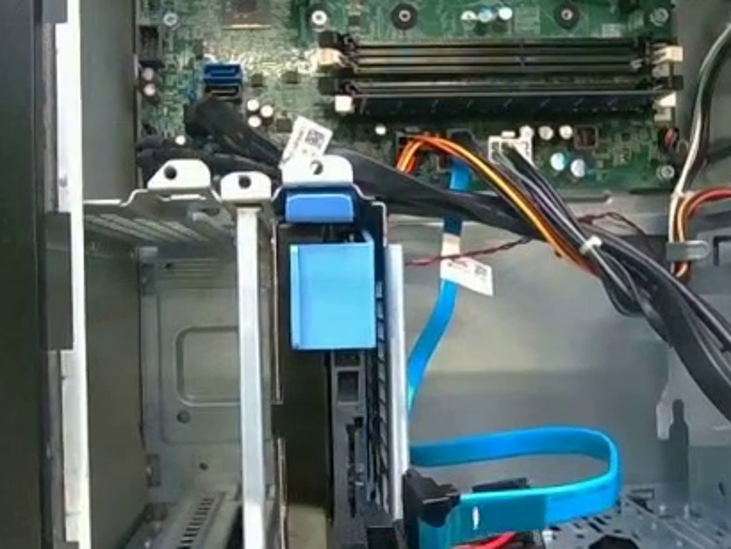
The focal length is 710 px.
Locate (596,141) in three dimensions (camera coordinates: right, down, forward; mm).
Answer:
(103, -59, 320)

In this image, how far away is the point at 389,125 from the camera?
316 millimetres

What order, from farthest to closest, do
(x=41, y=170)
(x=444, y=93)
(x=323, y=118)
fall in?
(x=323, y=118)
(x=444, y=93)
(x=41, y=170)

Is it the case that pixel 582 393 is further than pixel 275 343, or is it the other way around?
pixel 582 393

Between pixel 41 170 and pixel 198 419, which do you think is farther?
pixel 198 419

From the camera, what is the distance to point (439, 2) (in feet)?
1.059

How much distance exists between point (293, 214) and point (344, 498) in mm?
73

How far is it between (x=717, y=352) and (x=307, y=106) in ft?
0.629

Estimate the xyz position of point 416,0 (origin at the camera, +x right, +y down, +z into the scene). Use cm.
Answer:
(2.3, -12.4, 32.2)

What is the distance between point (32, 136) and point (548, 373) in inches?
10.18

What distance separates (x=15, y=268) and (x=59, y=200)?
0.019 metres

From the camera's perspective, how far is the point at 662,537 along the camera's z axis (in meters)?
0.294

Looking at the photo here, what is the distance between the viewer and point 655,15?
1.079 ft

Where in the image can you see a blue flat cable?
[521,508]

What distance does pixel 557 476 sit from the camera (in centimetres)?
33.8

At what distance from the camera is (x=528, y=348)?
1.118 ft

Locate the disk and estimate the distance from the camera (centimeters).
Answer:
(334, 298), 17.5 centimeters

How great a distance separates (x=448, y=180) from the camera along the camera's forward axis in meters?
0.291

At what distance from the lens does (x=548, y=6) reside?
0.326 m
